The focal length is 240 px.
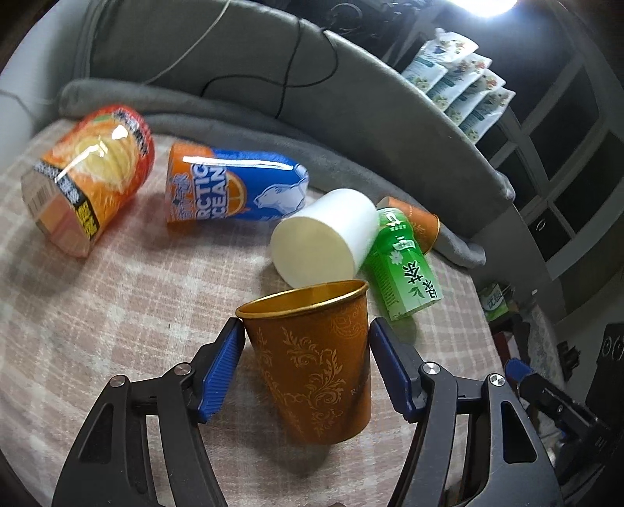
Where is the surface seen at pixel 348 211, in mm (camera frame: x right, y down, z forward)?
(33, -38, 188)

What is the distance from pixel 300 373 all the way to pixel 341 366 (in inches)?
0.73

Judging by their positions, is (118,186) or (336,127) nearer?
(118,186)

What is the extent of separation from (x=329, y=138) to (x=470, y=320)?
0.375 meters

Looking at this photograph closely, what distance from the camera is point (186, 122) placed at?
9.07 inches

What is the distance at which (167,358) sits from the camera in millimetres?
123

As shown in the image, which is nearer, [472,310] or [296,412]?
[296,412]

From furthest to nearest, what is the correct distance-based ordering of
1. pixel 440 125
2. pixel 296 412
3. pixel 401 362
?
pixel 440 125
pixel 296 412
pixel 401 362

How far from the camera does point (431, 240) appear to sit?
298 millimetres

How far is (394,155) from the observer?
1.055ft

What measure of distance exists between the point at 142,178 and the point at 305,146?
0.666ft

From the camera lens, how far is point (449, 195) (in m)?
0.374

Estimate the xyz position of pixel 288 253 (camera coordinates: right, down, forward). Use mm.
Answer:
(-15, -5, 190)

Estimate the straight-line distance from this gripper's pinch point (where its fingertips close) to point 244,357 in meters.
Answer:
0.057

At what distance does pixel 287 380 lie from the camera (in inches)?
3.90

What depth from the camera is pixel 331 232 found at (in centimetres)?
16.1

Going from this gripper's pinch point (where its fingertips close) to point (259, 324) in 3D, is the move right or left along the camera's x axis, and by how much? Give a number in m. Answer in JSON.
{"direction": "left", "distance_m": 0.020}

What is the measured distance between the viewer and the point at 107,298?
0.390ft

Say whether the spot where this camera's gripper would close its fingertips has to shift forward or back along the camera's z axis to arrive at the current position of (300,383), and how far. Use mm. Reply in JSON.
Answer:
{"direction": "back", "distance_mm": 33}

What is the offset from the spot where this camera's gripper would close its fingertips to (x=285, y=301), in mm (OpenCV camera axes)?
(-14, -8, 20)

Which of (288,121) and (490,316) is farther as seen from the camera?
(490,316)

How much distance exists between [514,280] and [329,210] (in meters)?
0.841

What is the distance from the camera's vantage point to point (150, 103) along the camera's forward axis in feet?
0.662

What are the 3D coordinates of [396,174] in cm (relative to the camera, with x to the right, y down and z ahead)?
(14.2, -13.5, 34.8)

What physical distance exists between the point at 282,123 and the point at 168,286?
0.807 feet

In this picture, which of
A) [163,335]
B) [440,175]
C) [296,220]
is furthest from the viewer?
[440,175]

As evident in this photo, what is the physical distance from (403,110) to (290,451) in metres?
0.389
